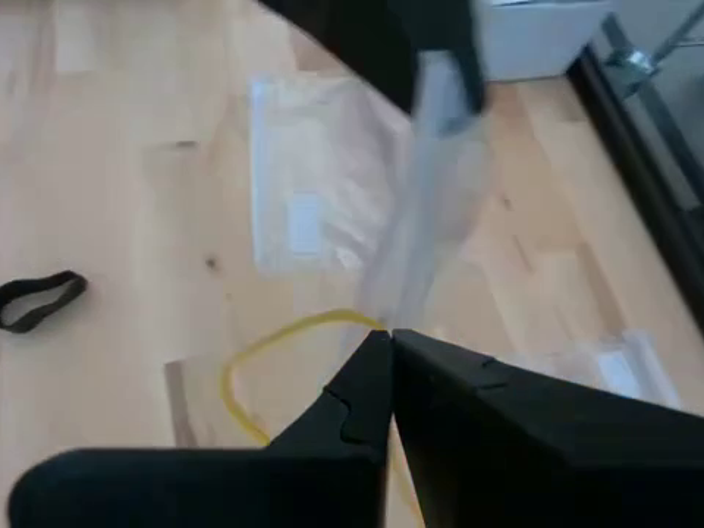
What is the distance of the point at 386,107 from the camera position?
14.81 inches

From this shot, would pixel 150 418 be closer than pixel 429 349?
No

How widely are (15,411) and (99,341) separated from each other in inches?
2.23

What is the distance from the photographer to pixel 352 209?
1.112 ft

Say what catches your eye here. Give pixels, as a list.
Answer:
- tan-yellow band [343,326]

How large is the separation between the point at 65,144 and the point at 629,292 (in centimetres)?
41.5

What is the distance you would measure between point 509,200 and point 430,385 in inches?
12.02

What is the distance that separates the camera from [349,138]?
361mm

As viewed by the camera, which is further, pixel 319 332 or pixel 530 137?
pixel 530 137

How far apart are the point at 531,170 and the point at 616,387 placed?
168 millimetres

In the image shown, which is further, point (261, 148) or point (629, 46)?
point (629, 46)

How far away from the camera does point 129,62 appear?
14.21 inches

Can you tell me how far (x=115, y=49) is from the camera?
1.193 ft

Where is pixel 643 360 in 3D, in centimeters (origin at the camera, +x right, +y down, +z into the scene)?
(19.8, 6.5, 32.4)

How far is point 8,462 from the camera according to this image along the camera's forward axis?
25.4cm

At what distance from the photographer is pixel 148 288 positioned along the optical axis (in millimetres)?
299

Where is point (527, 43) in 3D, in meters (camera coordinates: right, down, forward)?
(0.133, -0.167, 0.362)

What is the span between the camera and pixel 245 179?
0.336 metres
